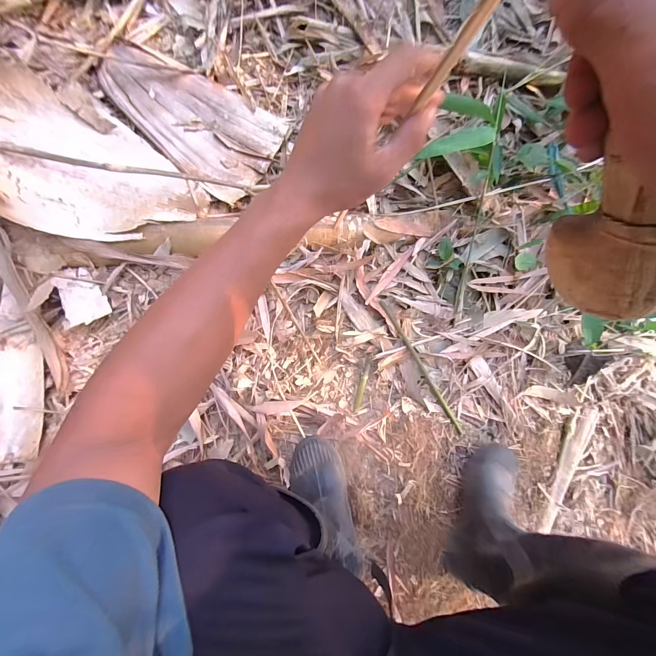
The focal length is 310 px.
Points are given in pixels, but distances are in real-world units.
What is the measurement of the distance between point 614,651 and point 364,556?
373 mm

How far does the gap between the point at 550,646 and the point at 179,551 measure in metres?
0.409

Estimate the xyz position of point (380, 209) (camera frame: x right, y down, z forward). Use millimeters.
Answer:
(119, -268, 704)

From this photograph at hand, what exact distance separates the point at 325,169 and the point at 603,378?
0.893 m

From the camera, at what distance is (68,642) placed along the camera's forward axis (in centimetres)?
13.4

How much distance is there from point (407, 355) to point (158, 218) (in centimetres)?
53.9

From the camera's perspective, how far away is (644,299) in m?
0.168

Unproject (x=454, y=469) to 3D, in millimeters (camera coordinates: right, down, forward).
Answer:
(273, 306, 674)

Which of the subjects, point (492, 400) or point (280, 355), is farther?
point (492, 400)

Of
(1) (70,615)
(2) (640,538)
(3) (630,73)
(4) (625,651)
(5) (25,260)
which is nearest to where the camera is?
(3) (630,73)

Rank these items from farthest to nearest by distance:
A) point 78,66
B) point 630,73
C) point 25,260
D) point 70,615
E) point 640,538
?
point 640,538
point 78,66
point 25,260
point 70,615
point 630,73

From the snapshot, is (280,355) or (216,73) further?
(216,73)

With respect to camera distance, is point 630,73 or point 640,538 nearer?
point 630,73

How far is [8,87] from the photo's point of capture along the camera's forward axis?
20.11 inches

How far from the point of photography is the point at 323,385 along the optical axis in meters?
0.631

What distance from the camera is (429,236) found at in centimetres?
67.1

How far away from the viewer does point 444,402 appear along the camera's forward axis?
65.2 cm

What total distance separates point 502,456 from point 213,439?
570mm

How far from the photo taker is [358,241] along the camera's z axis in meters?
0.647

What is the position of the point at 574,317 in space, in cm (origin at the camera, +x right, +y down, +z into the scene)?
(56.3, -2.4, 71.0)

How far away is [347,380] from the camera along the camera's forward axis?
2.110 feet

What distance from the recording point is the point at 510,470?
0.631 m

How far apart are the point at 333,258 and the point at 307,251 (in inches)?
2.42
